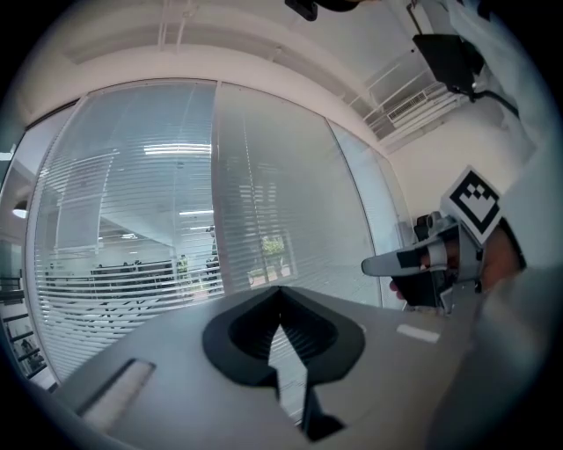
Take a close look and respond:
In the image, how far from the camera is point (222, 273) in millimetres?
380

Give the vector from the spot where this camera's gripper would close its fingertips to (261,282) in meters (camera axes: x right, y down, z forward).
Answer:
(-0.073, 0.149, 0.326)

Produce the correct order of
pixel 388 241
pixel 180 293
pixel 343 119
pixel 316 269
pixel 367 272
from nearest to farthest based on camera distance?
pixel 367 272 → pixel 180 293 → pixel 316 269 → pixel 388 241 → pixel 343 119

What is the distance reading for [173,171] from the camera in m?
0.369

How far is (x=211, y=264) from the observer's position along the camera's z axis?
1.224ft

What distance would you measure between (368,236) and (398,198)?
1.295 m

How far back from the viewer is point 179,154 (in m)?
0.387

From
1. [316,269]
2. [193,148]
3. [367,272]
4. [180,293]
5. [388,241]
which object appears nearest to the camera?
[367,272]

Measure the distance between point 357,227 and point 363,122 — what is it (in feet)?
7.150

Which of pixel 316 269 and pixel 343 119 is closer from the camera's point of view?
pixel 316 269

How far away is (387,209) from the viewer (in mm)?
1140

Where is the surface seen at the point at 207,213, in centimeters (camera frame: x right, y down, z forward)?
(-24.0, -3.7, 40.2)

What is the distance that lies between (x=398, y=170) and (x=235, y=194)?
2.699m

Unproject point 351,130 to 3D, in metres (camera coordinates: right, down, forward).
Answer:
(0.812, -1.077, 1.227)

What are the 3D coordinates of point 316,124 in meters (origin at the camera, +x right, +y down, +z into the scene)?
(0.277, -0.777, 0.868)

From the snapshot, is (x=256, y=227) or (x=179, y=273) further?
(x=256, y=227)

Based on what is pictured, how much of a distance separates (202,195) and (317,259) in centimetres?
52.9

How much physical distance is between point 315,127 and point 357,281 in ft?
3.625

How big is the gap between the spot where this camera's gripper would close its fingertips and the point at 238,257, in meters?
0.345

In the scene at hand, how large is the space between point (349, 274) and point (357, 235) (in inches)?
10.32

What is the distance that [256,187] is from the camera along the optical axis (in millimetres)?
513

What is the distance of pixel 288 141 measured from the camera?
66.5 centimetres

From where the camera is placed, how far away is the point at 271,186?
548mm

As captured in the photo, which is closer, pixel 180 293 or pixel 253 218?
pixel 180 293

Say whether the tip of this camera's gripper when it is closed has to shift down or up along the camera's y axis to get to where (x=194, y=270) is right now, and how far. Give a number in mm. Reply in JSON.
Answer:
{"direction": "down", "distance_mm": 84}

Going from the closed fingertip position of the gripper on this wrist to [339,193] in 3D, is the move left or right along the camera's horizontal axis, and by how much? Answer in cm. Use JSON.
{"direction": "right", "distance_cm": 36.4}

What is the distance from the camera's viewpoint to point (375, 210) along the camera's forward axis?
0.976 meters
